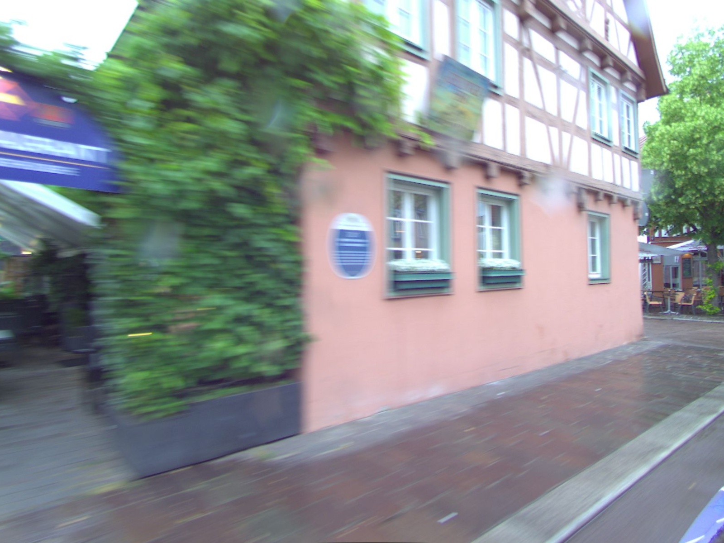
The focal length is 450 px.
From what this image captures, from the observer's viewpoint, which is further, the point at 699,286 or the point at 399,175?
the point at 699,286

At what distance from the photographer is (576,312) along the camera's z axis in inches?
300

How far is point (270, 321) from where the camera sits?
3.89 metres

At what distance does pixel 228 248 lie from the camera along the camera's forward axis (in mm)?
3882

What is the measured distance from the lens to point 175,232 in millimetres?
3637

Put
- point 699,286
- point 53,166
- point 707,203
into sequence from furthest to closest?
point 699,286, point 707,203, point 53,166

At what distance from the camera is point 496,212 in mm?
6661

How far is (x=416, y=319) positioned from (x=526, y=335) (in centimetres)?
237

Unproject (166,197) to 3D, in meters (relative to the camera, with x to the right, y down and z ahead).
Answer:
(-1.52, -0.56, 3.53)

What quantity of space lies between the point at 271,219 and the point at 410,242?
6.11 feet

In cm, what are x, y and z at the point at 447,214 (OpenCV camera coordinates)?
(105, -67, 547)

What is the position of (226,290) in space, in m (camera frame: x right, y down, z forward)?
(-1.16, 0.16, 3.86)

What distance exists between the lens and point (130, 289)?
3.35m

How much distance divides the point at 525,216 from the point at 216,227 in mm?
4613

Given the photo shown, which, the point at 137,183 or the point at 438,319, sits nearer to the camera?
the point at 137,183

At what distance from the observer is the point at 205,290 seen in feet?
12.1

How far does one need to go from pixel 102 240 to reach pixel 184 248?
0.62m

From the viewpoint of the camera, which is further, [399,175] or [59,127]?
[399,175]

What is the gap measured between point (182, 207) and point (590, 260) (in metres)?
7.10

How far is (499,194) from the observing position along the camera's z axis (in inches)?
245

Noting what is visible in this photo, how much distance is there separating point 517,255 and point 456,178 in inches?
67.7

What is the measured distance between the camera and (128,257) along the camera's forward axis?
3.30 meters

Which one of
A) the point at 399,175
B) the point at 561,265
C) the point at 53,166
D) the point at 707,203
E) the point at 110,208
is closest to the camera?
the point at 53,166
